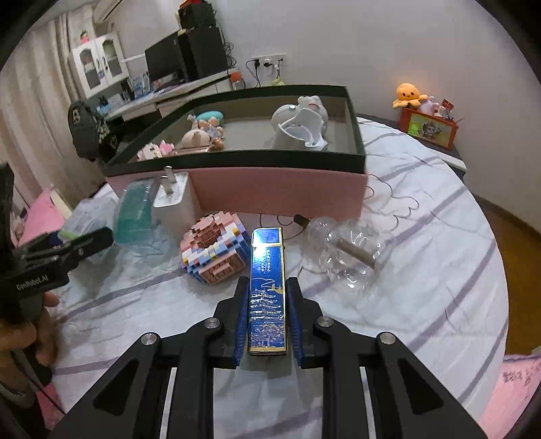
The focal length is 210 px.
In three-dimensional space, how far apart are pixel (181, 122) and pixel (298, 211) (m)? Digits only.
0.285
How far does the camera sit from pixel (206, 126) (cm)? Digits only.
23.3
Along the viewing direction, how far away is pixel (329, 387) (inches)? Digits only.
1.8
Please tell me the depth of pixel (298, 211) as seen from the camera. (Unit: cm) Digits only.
15.6
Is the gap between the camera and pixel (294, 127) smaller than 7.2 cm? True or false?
False.
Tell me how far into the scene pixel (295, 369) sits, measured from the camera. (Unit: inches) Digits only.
3.7
